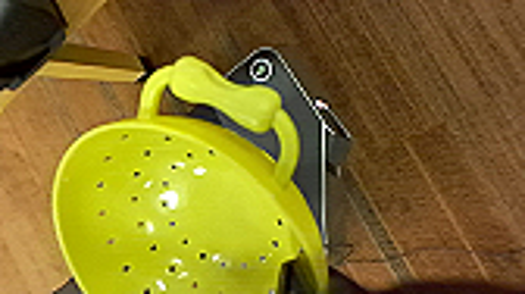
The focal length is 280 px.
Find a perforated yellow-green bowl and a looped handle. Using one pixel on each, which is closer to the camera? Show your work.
Perforated yellow-green bowl: pixel (185, 220), depth ≈ 16.0 cm
Looped handle: pixel (198, 82), depth ≈ 12.4 cm
Depths: 12.4 < 16.0
Closer to the camera: looped handle
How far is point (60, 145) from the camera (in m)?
1.479
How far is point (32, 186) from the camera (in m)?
1.644
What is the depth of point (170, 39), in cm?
110.1
